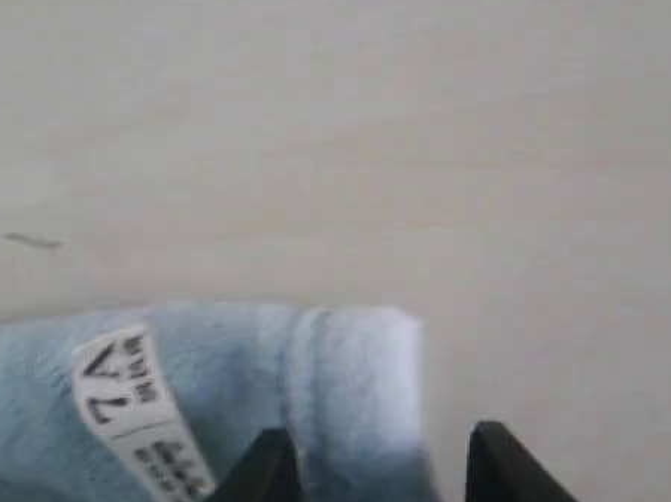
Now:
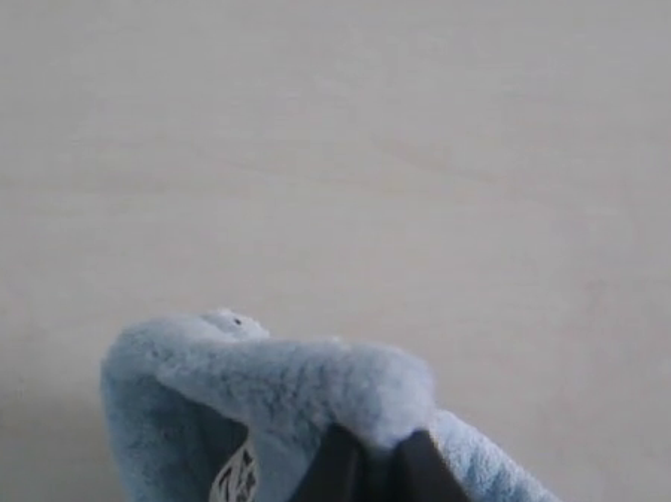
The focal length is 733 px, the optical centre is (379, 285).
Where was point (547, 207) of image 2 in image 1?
out of view
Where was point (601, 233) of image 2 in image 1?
out of view
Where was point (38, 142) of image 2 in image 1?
[134, 170]
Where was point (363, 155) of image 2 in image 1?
out of view
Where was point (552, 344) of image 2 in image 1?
out of view
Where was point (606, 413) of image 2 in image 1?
out of view
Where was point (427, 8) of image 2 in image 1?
out of view
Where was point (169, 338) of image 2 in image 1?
moved
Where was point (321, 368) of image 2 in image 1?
moved
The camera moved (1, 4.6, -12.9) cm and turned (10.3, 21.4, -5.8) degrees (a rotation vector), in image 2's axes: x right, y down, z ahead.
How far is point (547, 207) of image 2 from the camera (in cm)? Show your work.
In image 1: out of view, so can't triangulate
Depth by eye ≈ 26.4 cm
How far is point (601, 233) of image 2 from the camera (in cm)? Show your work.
In image 1: out of view, so can't triangulate
Depth by eye ≈ 26.2 cm
